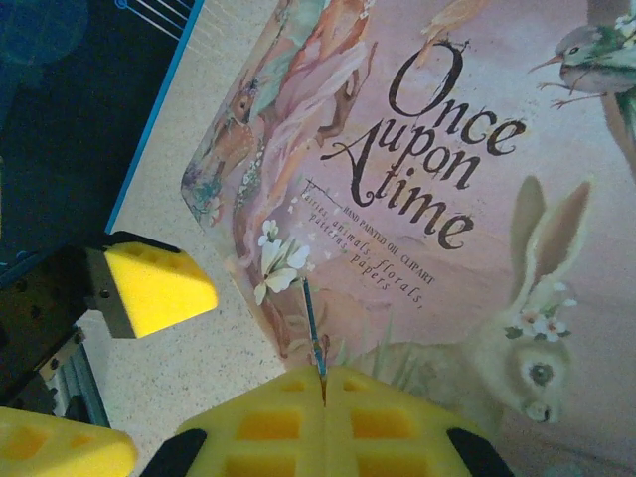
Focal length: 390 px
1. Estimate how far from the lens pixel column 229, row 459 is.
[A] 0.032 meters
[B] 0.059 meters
B
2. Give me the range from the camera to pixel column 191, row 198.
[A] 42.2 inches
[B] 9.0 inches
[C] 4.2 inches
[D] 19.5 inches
B
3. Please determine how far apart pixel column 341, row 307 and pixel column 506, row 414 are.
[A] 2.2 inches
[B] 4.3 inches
A
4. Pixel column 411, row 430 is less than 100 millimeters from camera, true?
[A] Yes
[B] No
A
